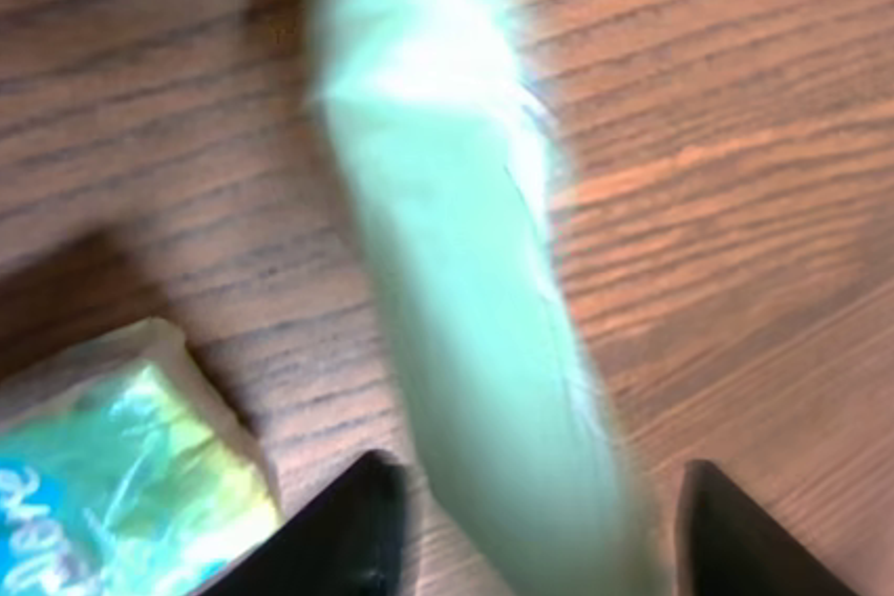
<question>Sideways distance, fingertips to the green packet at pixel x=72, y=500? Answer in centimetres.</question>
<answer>The side offset from the fingertips to the green packet at pixel x=72, y=500 works out to 8.1 cm left.</answer>
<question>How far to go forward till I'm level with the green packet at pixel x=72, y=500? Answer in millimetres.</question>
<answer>For the fingertips to be even with the green packet at pixel x=72, y=500, the arm must advance 16 mm.</answer>
